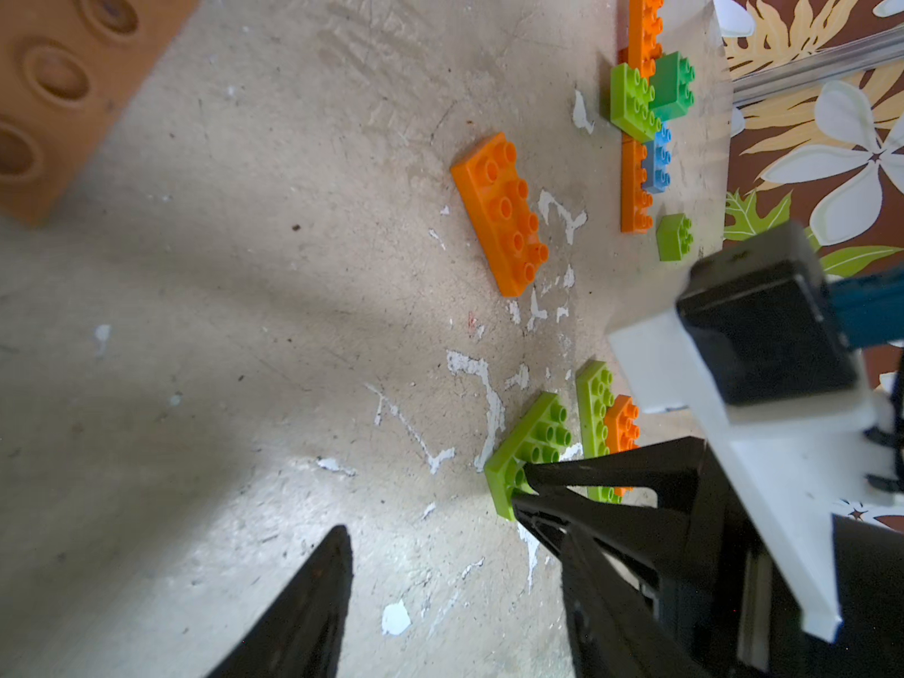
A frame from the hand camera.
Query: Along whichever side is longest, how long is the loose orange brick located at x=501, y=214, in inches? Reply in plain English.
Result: Measured along its longest side, the loose orange brick located at x=501, y=214 is about 2.5 in.
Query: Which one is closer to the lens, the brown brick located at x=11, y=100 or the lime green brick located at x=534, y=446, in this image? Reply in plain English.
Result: Measured from the camera, the closer of the brown brick located at x=11, y=100 and the lime green brick located at x=534, y=446 is the brown brick.
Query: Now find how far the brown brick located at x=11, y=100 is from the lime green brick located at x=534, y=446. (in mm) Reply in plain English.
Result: Straight-line distance, the lime green brick located at x=534, y=446 to the brown brick located at x=11, y=100: 198 mm.
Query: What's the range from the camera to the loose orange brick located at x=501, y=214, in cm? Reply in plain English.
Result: Looking through the camera, the loose orange brick located at x=501, y=214 is about 16.3 cm away.
